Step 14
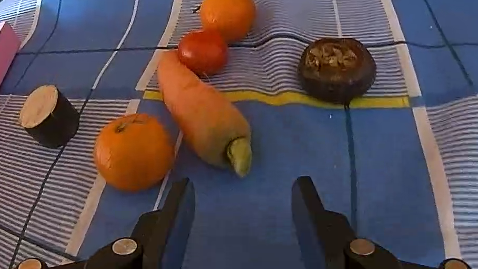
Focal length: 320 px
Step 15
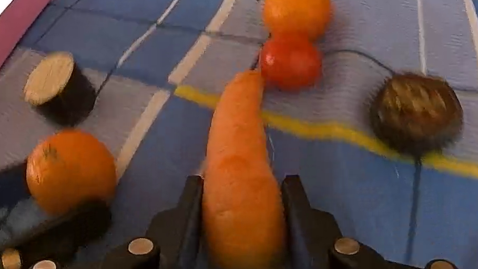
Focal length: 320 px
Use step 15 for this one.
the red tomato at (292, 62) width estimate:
30 millimeters
